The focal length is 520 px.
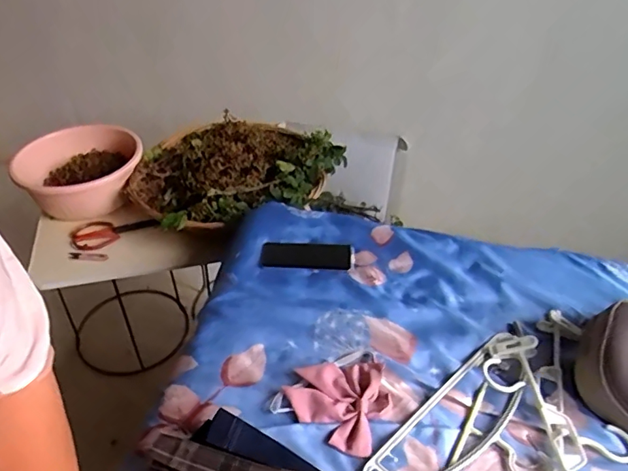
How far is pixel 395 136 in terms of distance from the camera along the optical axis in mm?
1579

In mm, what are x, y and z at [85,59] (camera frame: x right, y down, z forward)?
(-924, -703, 2097)

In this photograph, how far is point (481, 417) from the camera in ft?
2.314

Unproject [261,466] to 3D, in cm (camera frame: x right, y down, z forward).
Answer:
(-6.4, 28.4, 60.2)

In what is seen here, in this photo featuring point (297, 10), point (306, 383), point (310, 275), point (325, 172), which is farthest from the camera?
point (297, 10)

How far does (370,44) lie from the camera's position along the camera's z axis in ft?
4.671

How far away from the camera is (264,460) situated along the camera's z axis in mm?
622

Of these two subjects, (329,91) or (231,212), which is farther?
(329,91)

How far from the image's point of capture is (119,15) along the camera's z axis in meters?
1.974

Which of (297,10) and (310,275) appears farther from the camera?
(297,10)

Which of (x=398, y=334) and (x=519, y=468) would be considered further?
(x=398, y=334)

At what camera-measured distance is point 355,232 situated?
3.233 feet

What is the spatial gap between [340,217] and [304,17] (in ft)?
2.673

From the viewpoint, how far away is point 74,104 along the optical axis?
85.69 inches

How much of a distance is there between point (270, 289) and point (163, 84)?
146.8 centimetres

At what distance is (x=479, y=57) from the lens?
3.603 ft

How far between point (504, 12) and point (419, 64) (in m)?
0.324

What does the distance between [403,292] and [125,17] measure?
1.659 meters

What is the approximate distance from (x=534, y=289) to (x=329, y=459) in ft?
1.466

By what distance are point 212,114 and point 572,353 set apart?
5.295ft

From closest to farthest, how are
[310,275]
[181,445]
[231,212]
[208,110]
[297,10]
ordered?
[181,445] → [310,275] → [231,212] → [297,10] → [208,110]

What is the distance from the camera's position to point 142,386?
1.334 metres

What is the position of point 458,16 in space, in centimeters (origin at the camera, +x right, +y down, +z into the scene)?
(28.9, -44.0, 113.2)
